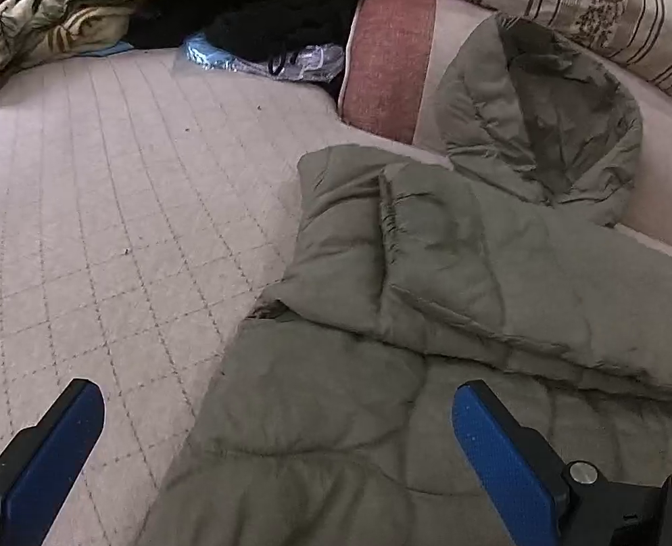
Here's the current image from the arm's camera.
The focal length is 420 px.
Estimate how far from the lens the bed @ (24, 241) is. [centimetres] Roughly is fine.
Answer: about 26 cm
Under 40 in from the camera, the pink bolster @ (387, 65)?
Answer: yes
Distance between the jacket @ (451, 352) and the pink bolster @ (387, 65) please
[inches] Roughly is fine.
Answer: about 16 in
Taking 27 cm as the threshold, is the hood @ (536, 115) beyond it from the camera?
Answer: yes
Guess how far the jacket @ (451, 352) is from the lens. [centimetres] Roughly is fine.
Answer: about 24 cm
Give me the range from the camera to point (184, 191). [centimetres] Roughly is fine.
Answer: about 34 cm
